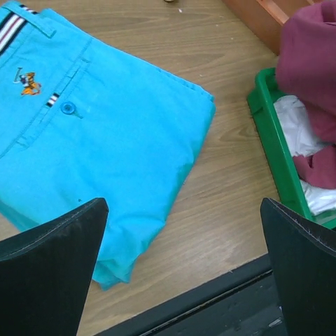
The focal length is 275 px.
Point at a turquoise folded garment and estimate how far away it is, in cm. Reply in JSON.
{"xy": [82, 134], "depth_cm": 33.1}
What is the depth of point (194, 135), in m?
0.374
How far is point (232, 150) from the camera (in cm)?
42.5
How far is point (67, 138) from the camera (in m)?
0.324
